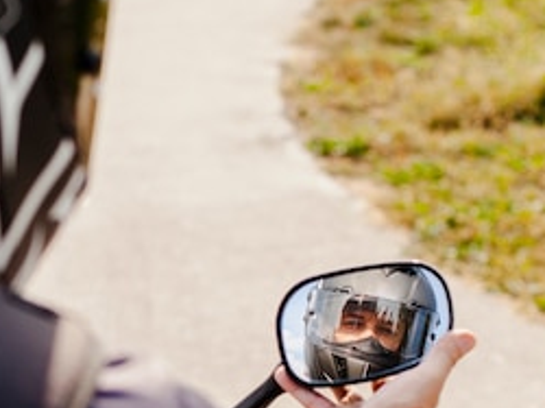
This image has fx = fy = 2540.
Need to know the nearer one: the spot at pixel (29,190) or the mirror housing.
The spot at pixel (29,190)
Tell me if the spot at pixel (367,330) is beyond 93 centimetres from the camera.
Yes
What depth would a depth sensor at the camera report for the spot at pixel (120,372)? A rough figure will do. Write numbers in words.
One hundred fifty-two centimetres
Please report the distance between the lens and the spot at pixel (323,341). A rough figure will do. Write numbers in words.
One hundred ninety-eight centimetres
